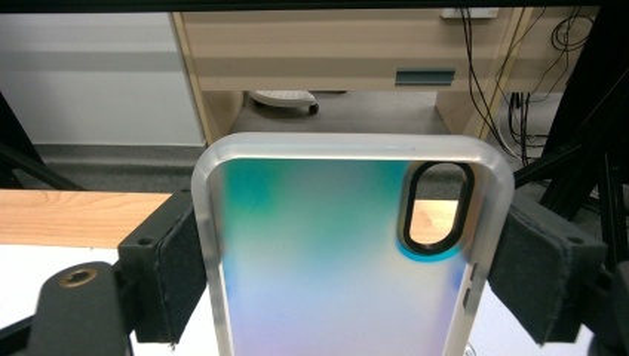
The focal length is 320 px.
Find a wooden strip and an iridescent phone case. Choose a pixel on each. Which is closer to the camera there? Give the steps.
Wooden strip: at (49, 218), depth ≈ 33.9 cm
Iridescent phone case: at (328, 287), depth ≈ 8.5 cm
Comparison: 8.5 < 33.9
Closer: iridescent phone case
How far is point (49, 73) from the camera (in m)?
1.275
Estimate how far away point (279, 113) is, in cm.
183.9
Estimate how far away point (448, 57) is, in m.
1.164
